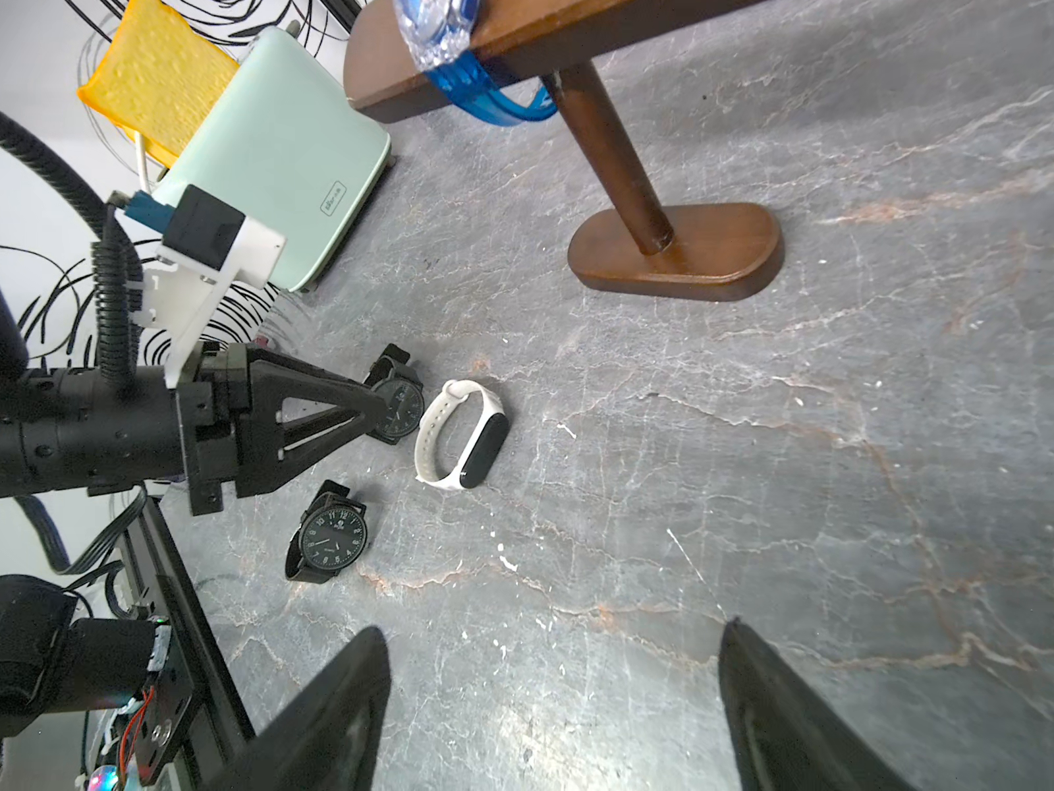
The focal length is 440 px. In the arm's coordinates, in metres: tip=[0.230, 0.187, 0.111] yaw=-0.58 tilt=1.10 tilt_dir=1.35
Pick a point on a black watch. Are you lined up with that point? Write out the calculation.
Black watch: at (329, 539)
Where the gripper would land, going straight down: (711, 656)
Error right in the image ≈ -0.229 m
Error up in the image ≈ 0.063 m
Image right, in the arm's axes = (cos(yaw), sin(yaw)) = (cos(-0.58), sin(-0.58)) = (0.836, -0.548)
Image up, in the arm's axes = (-sin(yaw), cos(yaw)) = (0.548, 0.836)
Move = error right × image right + error up × image up = -0.229 × (0.836, -0.548) + 0.063 × (0.548, 0.836) = (-0.157, 0.178) m
New position = tip + move = (0.230, 0.187) + (-0.157, 0.178) = (0.073, 0.365) m
Distance to move = √((-0.157)² + 0.178²) = 0.237 m
Lined up (within 0.02 m)? 0.237 ≥ 0.02, so no
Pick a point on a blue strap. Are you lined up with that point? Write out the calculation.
Blue strap: at (461, 78)
Where the gripper would land, going straight down: (711, 656)
Error right in the image ≈ -0.015 m
Error up in the image ≈ 0.165 m
Image right, in the arm's axes = (cos(yaw), sin(yaw)) = (cos(-0.58), sin(-0.58)) = (0.836, -0.548)
Image up, in the arm's axes = (-sin(yaw), cos(yaw)) = (0.548, 0.836)
Move = error right × image right + error up × image up = -0.015 × (0.836, -0.548) + 0.165 × (0.548, 0.836) = (0.078, 0.146) m
New position = tip + move = (0.230, 0.187) + (0.078, 0.146) = (0.308, 0.333) m
Distance to move = √(0.078² + 0.146²) = 0.166 m
Lined up (within 0.02 m)? 0.166 ≥ 0.02, so no
